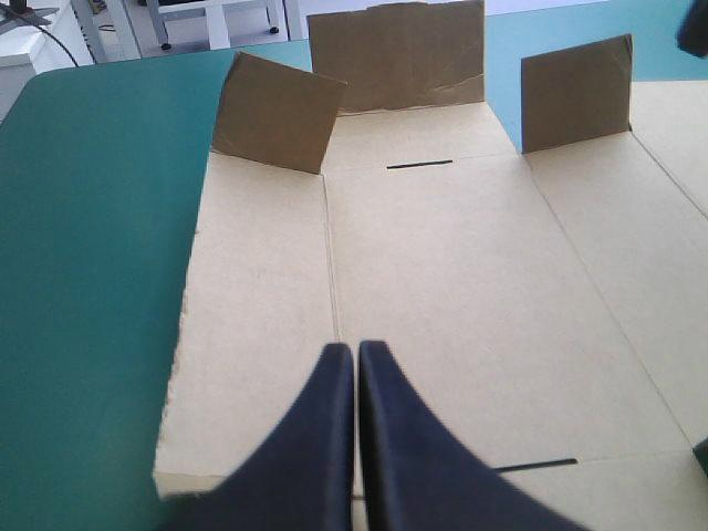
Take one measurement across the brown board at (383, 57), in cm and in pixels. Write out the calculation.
Real size ≈ 16.4 cm
Opposite edges: (312, 63), (483, 49)
Apparent size = sqrt((483 - 312)^2 + (63 - 49)^2) = 172 px
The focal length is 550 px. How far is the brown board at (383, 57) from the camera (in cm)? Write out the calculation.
Depth = focal length * real size / apparent size = 550 * 16.4 / 172 = 52.4 cm
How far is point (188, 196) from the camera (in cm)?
47.4
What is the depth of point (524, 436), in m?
0.29
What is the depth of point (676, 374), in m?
0.31
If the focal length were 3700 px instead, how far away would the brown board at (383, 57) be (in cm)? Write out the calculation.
Depth = focal length * real size / apparent size = 3700 * 16.4 / 172 = 352.8 cm
